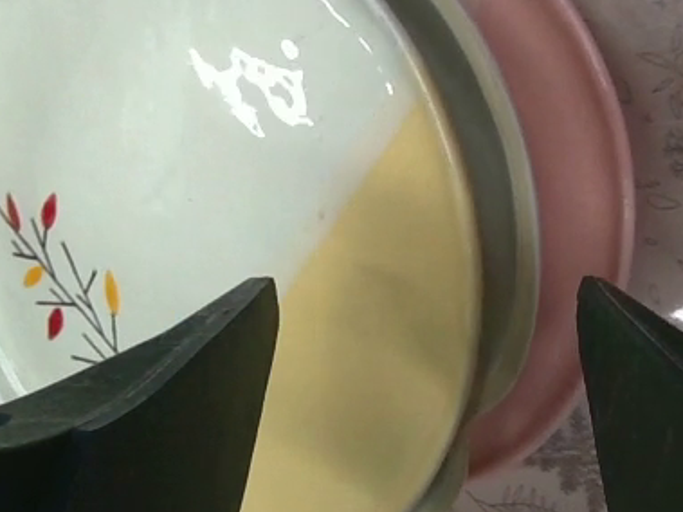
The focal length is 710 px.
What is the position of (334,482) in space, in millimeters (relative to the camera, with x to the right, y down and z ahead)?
(-1, 62, 201)

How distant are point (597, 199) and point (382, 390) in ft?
0.25

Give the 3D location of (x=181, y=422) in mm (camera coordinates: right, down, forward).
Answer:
(-21, 22, 100)

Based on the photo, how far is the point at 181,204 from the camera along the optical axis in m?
0.21

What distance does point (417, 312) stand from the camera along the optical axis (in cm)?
17.2

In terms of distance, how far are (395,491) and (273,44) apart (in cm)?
11.9

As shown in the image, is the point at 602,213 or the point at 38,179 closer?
the point at 602,213

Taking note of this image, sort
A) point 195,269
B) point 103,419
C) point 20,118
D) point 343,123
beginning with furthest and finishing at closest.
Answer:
point 20,118, point 195,269, point 343,123, point 103,419

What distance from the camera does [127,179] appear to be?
0.22 m

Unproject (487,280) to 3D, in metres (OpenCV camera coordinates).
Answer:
(0.034, 0.006, 0.164)

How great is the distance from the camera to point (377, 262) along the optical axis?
0.18m

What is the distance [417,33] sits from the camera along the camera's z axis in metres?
0.16

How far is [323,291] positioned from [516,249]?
0.174ft

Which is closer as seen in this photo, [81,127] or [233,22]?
[233,22]

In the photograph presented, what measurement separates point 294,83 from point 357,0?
2.9cm

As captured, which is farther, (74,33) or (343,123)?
(74,33)

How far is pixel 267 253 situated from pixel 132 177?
2.01 inches

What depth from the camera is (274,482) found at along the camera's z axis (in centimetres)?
21.5

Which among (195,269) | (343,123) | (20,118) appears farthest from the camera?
(20,118)

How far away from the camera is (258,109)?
0.614 ft

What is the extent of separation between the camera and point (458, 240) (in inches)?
6.20

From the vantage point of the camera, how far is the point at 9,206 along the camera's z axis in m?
0.25

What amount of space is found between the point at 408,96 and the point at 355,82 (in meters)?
0.01
